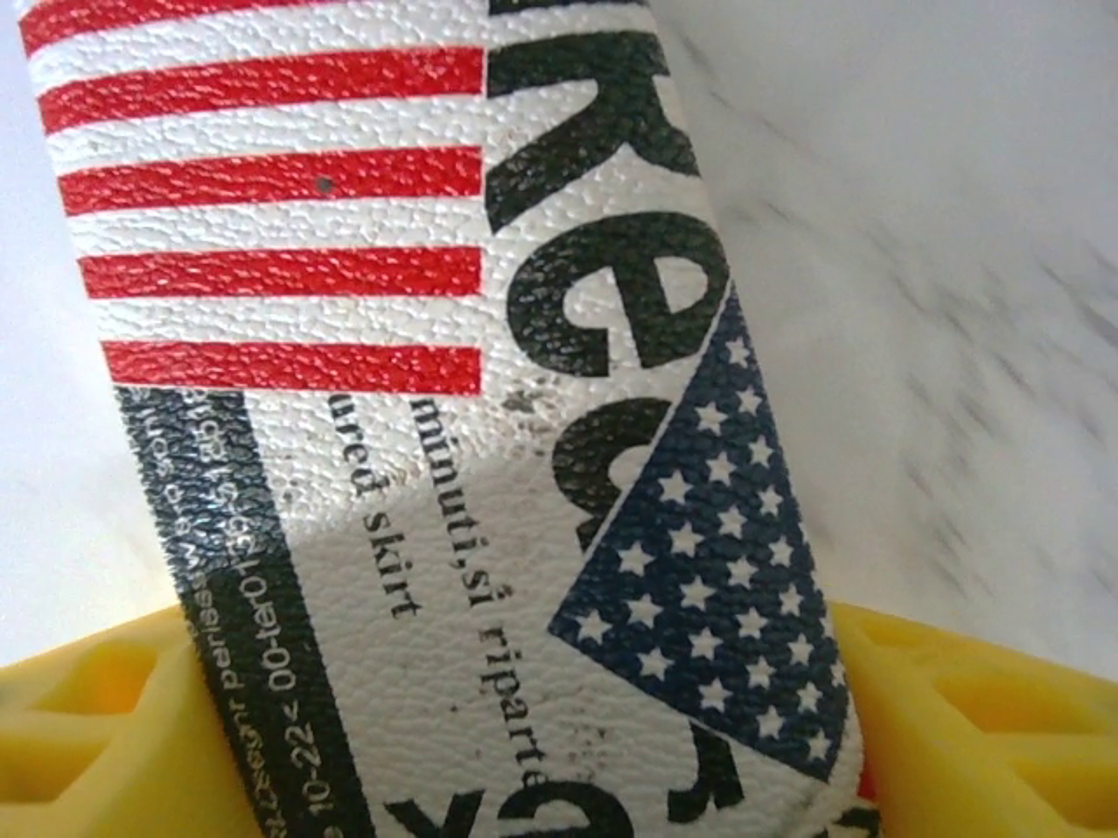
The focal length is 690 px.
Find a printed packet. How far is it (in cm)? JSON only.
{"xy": [437, 350], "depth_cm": 6.5}
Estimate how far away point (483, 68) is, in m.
0.065
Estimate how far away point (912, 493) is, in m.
0.099
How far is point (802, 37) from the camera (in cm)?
9.7
